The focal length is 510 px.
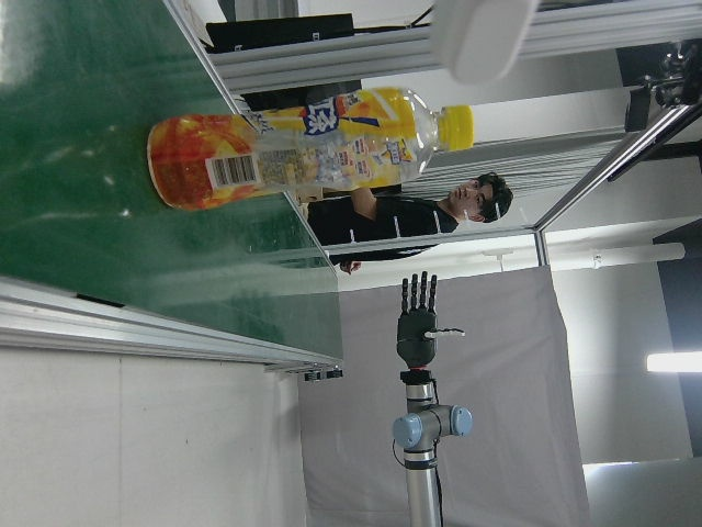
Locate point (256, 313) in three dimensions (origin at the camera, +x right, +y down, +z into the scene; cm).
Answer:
(-11.2, 5.8, 58.6)

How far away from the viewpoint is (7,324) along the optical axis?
0.213m

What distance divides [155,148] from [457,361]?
1570 mm

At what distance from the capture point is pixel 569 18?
67.0cm

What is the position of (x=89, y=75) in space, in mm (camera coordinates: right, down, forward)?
(-142, -102, 273)

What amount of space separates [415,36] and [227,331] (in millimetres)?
469

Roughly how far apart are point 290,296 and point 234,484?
0.494 metres

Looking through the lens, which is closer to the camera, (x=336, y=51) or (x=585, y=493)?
(x=336, y=51)

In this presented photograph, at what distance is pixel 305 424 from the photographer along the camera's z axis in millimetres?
1774

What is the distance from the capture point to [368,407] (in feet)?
5.750

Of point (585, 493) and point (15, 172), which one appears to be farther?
point (585, 493)

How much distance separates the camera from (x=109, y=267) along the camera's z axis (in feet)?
0.917

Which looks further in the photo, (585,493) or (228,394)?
(585,493)

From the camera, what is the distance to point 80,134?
0.856ft

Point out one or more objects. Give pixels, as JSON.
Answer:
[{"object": "person", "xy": [417, 209]}]

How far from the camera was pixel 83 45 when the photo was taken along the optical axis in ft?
0.889

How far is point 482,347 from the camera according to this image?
5.764 ft

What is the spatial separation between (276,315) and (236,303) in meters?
0.186
